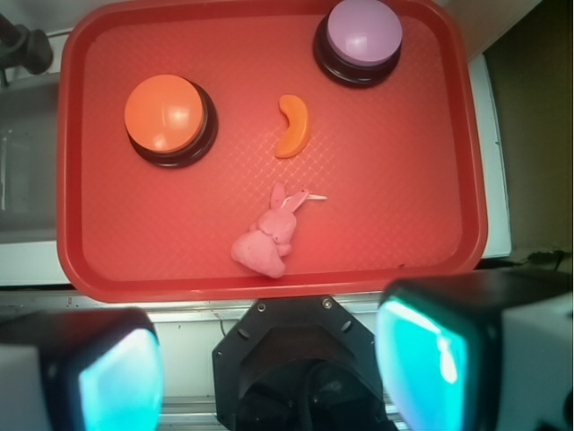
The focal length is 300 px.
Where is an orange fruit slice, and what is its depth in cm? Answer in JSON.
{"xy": [294, 128], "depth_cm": 27.3}
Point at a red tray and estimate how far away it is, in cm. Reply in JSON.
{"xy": [403, 224], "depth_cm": 28.7}
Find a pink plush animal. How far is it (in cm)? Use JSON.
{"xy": [269, 239], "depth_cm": 25.3}
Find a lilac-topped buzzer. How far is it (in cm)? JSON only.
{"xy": [363, 31], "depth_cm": 25.8}
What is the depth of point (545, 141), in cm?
24.6
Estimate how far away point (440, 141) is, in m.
0.292
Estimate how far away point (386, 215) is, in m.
0.286
